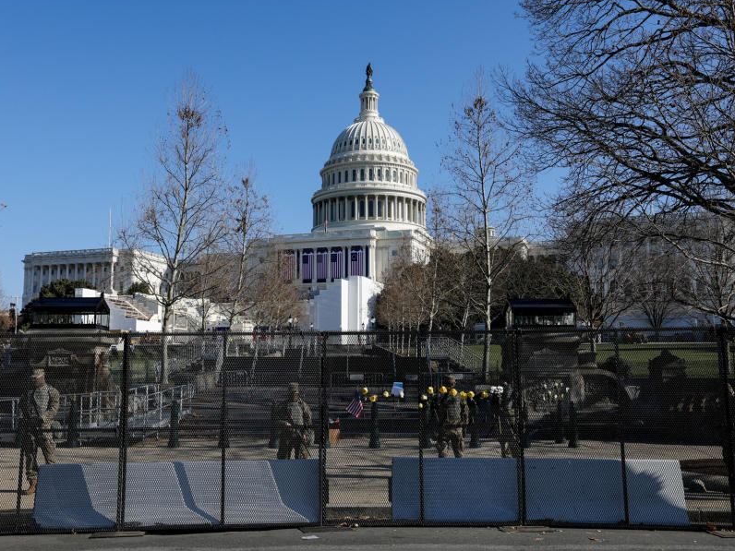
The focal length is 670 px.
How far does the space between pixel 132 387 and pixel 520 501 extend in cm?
589

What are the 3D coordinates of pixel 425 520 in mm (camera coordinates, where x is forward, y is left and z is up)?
(9292, -791, -3365)

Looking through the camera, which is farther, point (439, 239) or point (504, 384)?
point (439, 239)

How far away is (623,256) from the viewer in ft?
122

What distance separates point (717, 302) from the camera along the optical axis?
30.7 m

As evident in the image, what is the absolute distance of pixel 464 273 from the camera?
3262cm

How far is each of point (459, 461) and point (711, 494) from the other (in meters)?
4.27

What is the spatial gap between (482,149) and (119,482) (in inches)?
800

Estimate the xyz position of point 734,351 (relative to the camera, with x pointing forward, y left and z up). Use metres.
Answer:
(11.79, -6.34, -1.31)

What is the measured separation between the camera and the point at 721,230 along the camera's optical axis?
15975mm

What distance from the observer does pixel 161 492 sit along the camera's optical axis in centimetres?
916

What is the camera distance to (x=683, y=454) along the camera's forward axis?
9.66 meters

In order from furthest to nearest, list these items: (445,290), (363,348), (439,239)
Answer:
1. (445,290)
2. (439,239)
3. (363,348)

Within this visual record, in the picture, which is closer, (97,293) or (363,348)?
(363,348)

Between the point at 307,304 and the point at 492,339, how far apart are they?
49.4 m

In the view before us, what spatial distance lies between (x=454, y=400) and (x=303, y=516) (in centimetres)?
315

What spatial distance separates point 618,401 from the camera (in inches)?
375

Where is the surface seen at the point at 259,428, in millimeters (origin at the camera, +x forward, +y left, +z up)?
(9363, 1515, -2138)

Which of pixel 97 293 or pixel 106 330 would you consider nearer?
pixel 106 330

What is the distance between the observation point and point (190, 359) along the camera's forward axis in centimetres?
1054

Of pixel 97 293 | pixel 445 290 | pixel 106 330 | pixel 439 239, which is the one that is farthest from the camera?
pixel 97 293

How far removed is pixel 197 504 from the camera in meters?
9.15

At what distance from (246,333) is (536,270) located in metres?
43.6
